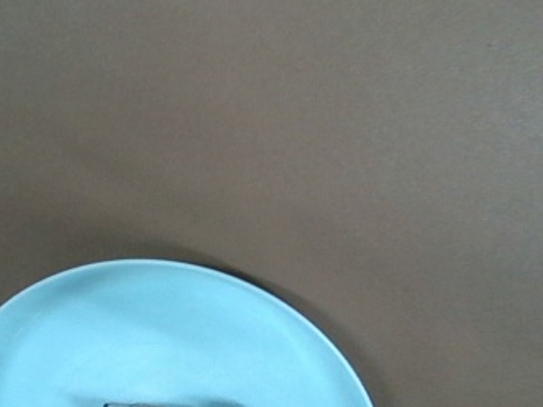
Tell me how far into the scene the spot at 332,386 sits, measured from the camera. Use a full sentence.
From the viewpoint of this photo, the spot at 332,386 is 253 millimeters away.
Does the gap between the lens and the spot at 107,371 exceed 100 millimeters?
Yes
Estimate the camera's range to the spot at 46,310. Use a full sentence.
The camera sees the spot at 46,310 at a depth of 248 millimeters.
